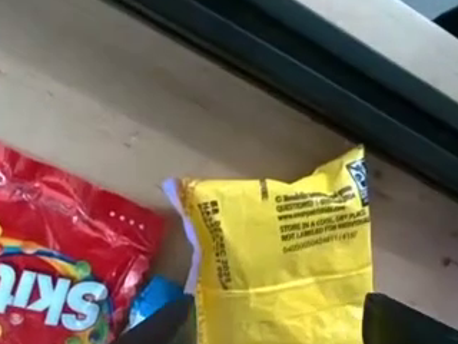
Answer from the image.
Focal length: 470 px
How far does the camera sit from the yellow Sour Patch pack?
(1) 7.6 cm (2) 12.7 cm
2
